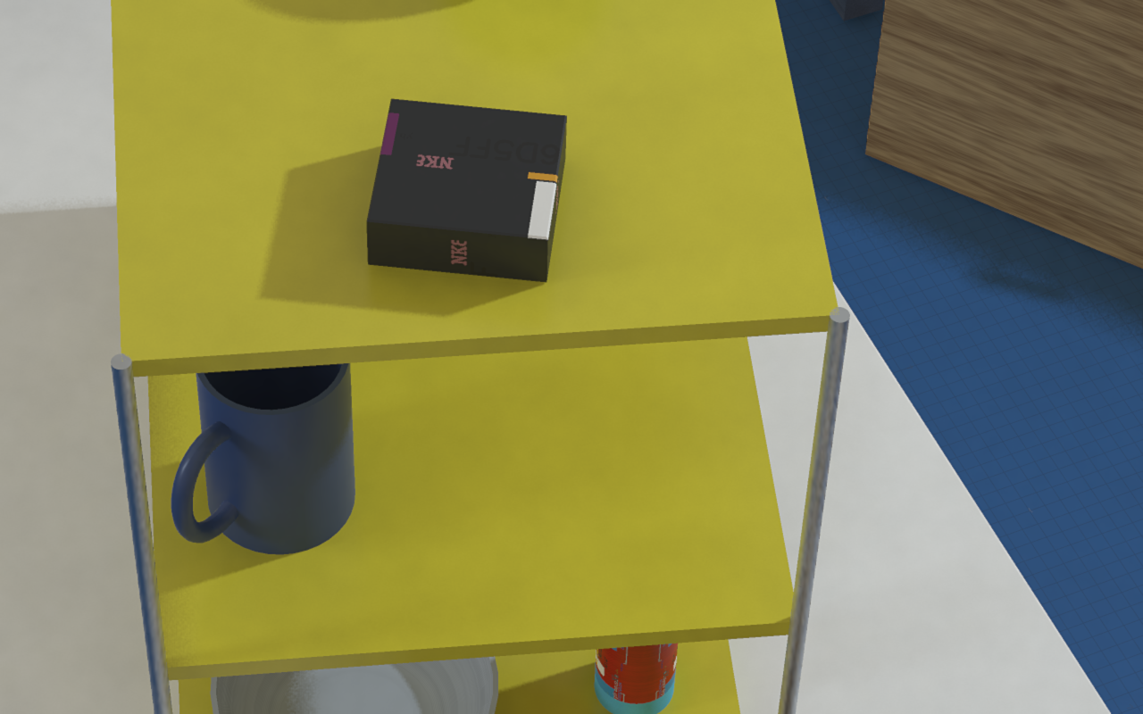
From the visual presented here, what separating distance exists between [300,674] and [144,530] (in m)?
0.37

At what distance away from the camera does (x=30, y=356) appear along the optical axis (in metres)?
2.01

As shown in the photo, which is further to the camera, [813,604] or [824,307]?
[813,604]

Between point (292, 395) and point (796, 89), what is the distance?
4.773 ft

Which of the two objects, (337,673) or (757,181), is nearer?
(757,181)

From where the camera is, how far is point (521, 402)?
66.83 inches

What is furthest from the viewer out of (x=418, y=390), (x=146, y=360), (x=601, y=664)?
(x=601, y=664)

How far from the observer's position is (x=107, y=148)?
6.967 feet

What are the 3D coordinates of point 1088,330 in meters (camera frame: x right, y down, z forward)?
(0.436, -0.022, 2.868)

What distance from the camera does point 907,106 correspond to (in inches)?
114.91

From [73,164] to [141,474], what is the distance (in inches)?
26.63

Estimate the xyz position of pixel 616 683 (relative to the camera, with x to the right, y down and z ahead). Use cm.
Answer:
(2.4, 17.5, 182.6)

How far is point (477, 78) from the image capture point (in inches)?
60.12

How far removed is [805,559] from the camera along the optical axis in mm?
1571

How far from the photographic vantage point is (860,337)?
204.0 cm

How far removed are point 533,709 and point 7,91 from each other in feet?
1.90

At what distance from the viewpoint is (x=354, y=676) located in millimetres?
1856

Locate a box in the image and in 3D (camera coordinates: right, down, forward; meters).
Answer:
(467,190), at (-0.044, -0.071, 1.444)
